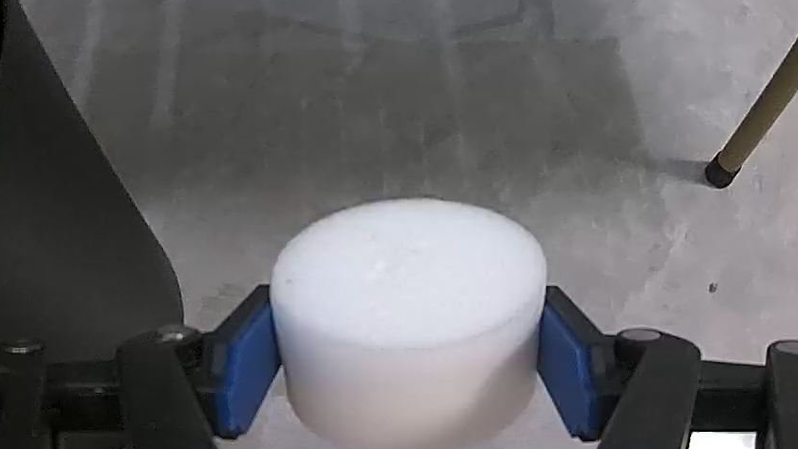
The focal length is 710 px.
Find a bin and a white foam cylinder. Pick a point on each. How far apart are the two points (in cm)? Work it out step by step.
Bin: at (27, 230), depth ~ 21.6 cm
White foam cylinder: at (408, 316), depth ~ 11.2 cm
Difference in the image plane ~ 13.1 cm
Depth difference = 21.6 - 11.2 = 10.4 cm
Total distance = sqrt(difference in the image plane**2 + depth difference**2) = sqrt(13.1**2 + 10.4**2) = 16.7 cm
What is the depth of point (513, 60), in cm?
54.8
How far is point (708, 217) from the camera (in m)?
0.486
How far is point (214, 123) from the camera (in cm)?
50.9
